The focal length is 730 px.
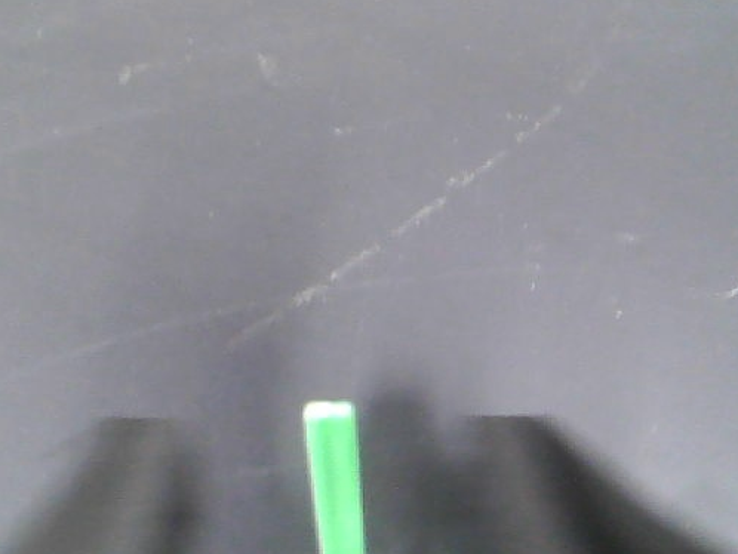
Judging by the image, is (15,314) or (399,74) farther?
(399,74)

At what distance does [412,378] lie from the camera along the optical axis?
0.182m

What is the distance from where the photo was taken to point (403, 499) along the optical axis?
0.570ft

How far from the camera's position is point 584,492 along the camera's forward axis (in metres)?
0.094

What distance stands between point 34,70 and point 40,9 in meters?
0.022

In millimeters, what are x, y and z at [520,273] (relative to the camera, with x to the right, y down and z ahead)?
(39, -1, 189)

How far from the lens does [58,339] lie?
18.7 centimetres

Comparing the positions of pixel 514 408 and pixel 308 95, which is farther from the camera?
pixel 308 95

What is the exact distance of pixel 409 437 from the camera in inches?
6.99

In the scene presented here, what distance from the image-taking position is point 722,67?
0.209 m

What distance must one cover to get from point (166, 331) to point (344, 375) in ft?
0.156

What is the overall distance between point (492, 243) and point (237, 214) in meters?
0.068

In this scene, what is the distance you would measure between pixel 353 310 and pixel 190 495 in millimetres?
60

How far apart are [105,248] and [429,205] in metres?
0.088

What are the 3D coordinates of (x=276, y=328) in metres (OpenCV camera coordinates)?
(-0.023, 0.013, 0.187)

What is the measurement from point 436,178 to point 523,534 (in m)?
0.124

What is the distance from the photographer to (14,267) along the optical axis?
0.195 metres

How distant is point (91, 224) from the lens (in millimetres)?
199

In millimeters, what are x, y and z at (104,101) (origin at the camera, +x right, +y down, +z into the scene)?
(-77, -51, 211)

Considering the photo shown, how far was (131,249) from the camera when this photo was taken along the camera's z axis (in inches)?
7.71

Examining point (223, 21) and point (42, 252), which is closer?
point (42, 252)
